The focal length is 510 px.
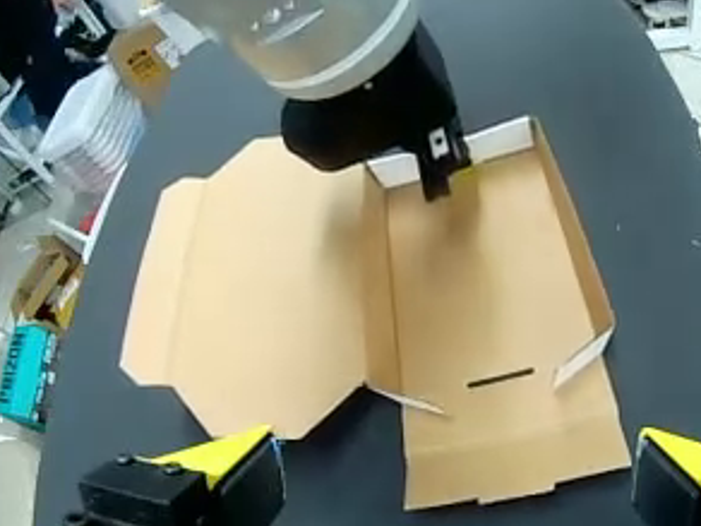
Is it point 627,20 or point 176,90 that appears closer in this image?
point 627,20

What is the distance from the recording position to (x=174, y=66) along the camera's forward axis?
6.107ft

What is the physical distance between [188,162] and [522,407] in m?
0.489

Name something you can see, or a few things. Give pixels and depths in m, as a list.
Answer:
- brown cardboard box [483, 296]: 0.344 m
- thin dark slit [505, 378]: 0.306 m

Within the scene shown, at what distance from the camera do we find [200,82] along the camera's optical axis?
0.720 m

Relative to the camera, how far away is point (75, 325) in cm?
54.4

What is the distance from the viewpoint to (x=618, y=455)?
249 millimetres

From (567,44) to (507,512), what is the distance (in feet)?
1.437

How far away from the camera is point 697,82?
4.100 ft

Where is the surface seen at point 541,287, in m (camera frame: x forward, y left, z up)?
(0.328, -0.129, -0.017)

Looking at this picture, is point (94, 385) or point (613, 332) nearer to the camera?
point (613, 332)

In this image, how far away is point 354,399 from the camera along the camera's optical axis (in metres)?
0.348

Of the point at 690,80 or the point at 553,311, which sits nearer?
the point at 553,311

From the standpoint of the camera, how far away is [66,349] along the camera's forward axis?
53.1 cm

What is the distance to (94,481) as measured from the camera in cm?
7.7

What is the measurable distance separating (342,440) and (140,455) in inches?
8.03

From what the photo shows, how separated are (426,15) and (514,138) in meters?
0.279

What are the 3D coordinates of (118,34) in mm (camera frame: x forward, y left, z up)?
(1835, 1027, 929)
